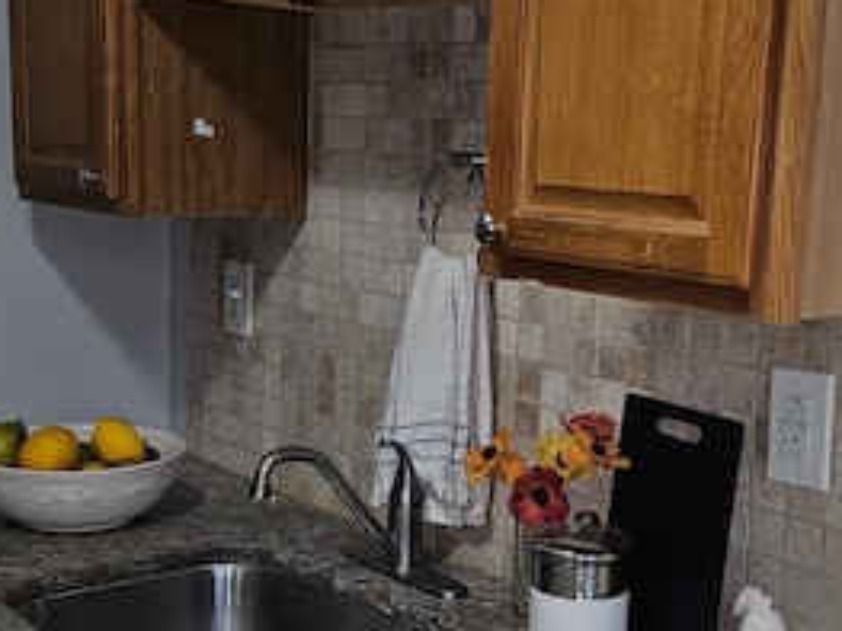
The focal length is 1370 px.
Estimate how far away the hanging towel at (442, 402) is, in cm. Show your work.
Endpoints: (447, 251), (429, 523)
True span ≈ 36.3 cm
Span in pixels = √((447 - 429)² + (523 - 251)²) = 273 px
Distance from the camera = focal length × true span / span in pixels = 1370 × 36.3 / 273 = 182.2 cm
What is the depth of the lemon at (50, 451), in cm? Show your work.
Endpoints: (19, 451), (82, 451)
True span ≈ 9.2 cm
Span in pixels = 82 - 19 = 63 px
Distance from the camera = focal length × true span / span in pixels = 1370 × 9.2 / 63 = 200.1 cm
